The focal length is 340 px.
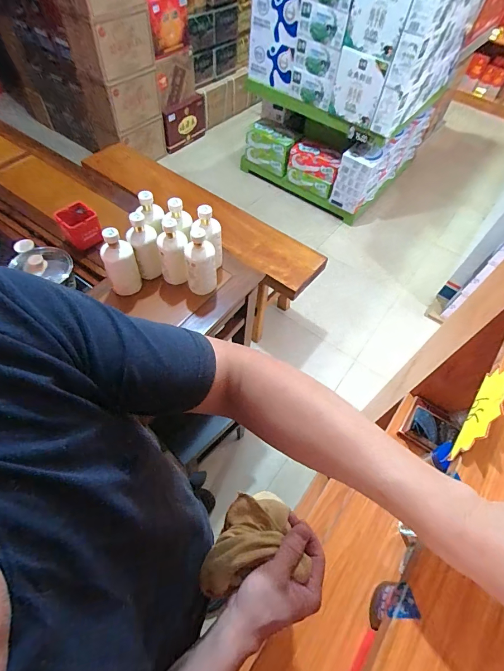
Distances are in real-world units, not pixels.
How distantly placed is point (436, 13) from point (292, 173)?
1.12m

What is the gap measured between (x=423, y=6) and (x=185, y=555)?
2.25 meters

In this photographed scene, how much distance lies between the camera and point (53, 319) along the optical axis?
0.23 m

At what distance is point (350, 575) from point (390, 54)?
221.8cm

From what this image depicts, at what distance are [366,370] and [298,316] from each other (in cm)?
47.3

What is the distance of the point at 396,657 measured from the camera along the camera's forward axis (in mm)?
247

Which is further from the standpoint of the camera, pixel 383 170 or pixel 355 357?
pixel 383 170

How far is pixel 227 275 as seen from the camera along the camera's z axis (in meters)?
1.06

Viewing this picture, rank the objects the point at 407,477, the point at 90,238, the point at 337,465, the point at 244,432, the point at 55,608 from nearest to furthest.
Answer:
1. the point at 55,608
2. the point at 407,477
3. the point at 337,465
4. the point at 90,238
5. the point at 244,432

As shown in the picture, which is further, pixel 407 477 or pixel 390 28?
pixel 390 28

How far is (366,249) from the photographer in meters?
2.47

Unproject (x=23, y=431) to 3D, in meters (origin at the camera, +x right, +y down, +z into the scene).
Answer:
(-0.138, 0.058, 0.205)

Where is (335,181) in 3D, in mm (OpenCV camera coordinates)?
(561, -1034, 2355)

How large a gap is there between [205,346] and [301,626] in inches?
20.13

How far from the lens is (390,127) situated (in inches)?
78.39

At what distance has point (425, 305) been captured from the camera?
217.0 cm

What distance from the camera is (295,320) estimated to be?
6.521 feet

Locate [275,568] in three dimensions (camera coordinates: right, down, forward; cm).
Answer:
(2.5, 24.7, 36.0)

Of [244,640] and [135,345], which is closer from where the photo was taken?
[135,345]

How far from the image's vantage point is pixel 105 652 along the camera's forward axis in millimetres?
241

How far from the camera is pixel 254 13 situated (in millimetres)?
2205

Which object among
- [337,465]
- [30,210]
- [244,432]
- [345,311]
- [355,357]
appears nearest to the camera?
[337,465]
